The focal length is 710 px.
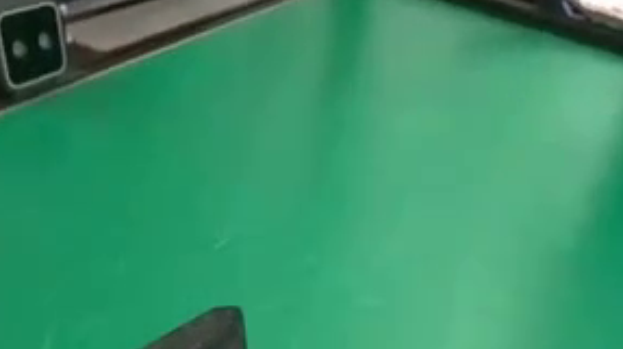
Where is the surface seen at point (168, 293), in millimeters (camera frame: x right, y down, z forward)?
(-58, 50, 304)

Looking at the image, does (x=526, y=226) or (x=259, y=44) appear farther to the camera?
(x=259, y=44)

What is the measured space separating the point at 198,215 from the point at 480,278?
0.458 ft

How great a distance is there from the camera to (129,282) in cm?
30.8

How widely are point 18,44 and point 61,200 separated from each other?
0.118 meters

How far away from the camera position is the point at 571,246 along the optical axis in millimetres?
360

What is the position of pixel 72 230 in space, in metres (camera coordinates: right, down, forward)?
(-0.106, 0.026, 0.338)

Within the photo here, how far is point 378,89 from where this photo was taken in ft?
1.719

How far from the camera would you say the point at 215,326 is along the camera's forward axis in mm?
98

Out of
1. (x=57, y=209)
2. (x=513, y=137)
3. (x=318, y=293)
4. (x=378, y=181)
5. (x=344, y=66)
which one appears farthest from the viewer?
(x=344, y=66)

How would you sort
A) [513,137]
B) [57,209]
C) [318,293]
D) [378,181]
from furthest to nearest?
[513,137] > [378,181] > [57,209] > [318,293]

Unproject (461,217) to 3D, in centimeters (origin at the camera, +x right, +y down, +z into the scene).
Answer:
(8.1, 2.3, 37.5)

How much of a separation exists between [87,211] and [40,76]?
13.0 centimetres

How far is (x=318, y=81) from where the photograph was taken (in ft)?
1.713

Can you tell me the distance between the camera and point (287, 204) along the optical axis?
0.370 m

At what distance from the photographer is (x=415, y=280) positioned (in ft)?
1.057

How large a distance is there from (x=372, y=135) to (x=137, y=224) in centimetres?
16.8

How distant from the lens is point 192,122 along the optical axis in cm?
44.2

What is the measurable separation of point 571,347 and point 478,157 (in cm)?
17.9

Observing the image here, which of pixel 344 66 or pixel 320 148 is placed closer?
pixel 320 148

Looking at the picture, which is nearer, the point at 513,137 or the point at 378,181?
the point at 378,181

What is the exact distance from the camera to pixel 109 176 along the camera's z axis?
381 mm

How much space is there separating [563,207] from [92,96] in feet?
0.955
